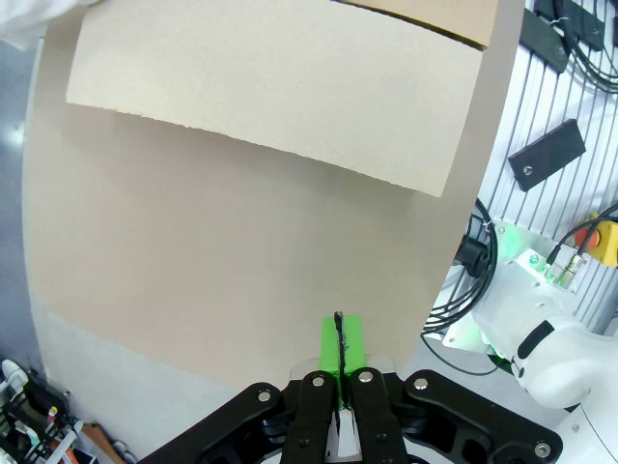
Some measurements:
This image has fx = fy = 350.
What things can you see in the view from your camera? Cardboard, gripper, cables, a white robot arm, a red button on a yellow box, black blocks
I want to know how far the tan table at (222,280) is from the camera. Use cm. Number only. 41.6
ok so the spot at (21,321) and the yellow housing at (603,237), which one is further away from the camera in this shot spot at (21,321)
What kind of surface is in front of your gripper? It is a plain, flat tan surface with a lighter sheet of cardboard lying on it.
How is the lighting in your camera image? Bright, with washed-out areas
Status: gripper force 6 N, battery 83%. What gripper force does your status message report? 6 N
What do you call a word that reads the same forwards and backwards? A word that reads the same in both directions is called a palindrome.
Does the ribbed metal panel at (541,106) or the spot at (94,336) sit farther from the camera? spot at (94,336)
